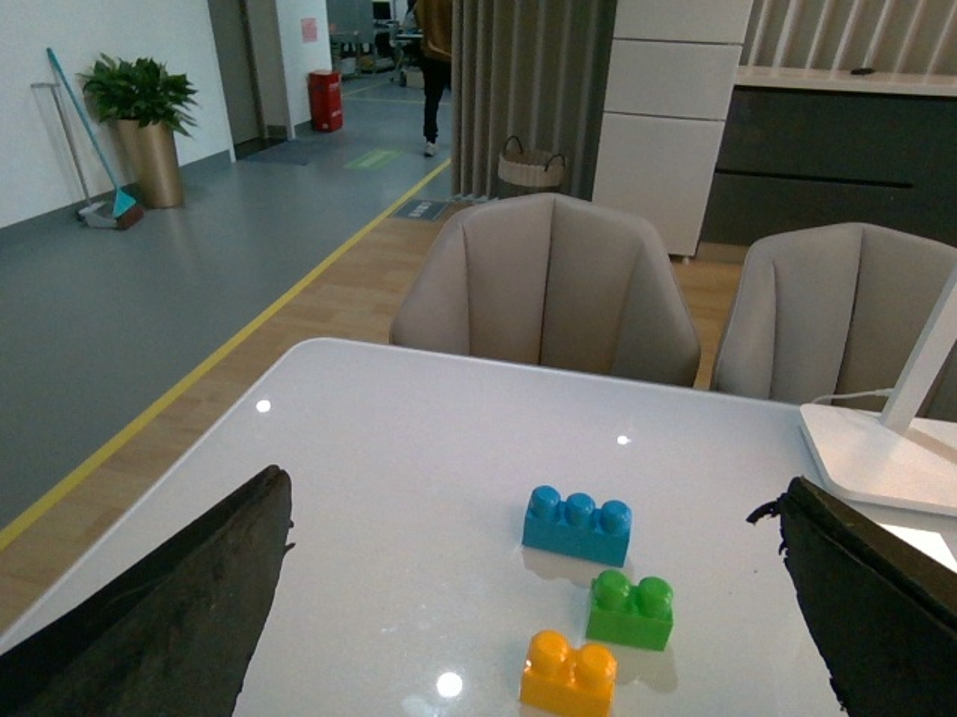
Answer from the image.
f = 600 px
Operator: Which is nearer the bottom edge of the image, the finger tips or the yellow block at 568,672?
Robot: the yellow block at 568,672
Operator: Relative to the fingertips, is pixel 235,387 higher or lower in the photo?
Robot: higher
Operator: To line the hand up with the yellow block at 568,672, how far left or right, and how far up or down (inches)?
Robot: 2.2 inches right, then 12.4 inches down
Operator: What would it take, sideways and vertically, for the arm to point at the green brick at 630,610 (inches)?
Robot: 4.3 inches right, then 12.7 inches down
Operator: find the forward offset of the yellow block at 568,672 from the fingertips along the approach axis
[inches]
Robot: ~6.7 inches
